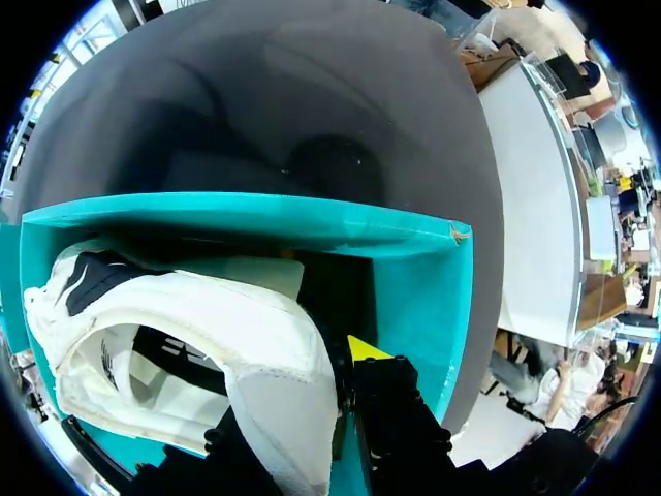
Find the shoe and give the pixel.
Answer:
(208,331)

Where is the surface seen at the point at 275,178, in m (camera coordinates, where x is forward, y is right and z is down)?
(0.208, -0.054, -0.076)

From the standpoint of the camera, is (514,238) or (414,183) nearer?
(414,183)

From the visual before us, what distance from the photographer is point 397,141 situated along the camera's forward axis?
0.231 metres

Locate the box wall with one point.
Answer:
(259, 217)

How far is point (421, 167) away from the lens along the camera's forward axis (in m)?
0.235

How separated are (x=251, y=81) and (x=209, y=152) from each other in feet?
0.381

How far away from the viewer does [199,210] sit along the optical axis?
6.7 centimetres

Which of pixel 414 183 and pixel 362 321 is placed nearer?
pixel 362 321

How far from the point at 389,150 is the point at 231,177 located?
0.179 meters

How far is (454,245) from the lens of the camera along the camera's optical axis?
0.086 metres

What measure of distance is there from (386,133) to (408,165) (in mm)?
47

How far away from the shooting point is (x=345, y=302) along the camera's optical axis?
211 mm

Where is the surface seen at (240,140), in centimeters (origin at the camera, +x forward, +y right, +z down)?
(20.3, -9.7, -12.4)

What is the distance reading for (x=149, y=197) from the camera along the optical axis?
0.205ft

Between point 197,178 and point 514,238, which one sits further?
point 514,238

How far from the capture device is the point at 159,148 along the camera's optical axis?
186 mm

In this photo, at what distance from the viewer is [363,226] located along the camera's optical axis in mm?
77
